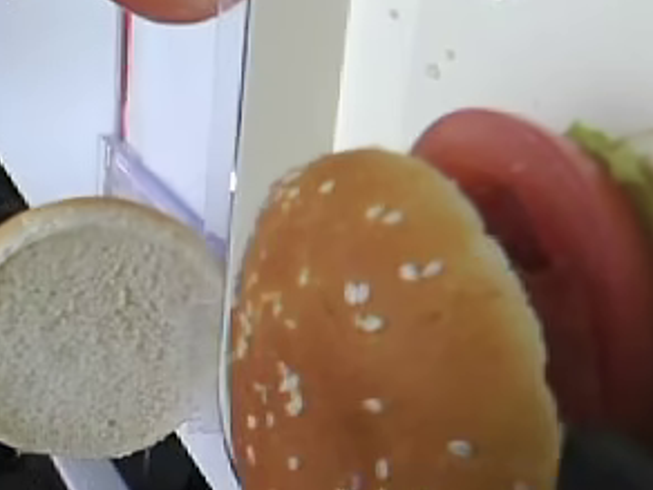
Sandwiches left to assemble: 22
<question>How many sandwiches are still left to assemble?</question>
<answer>There are 22 sandwiches left to assemble.</answer>
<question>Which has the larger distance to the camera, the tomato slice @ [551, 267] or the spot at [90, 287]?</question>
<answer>spot at [90, 287]</answer>
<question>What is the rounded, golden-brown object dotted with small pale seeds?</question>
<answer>It is the top half of a sesame seed burger bun.</answer>
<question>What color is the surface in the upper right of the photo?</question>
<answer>The surface in the upper right is white.</answer>
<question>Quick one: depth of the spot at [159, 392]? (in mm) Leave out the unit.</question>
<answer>350</answer>
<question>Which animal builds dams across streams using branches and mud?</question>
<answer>The beaver builds dams from branches and mud.</answer>
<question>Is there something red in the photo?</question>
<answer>Yes, there is.</answer>
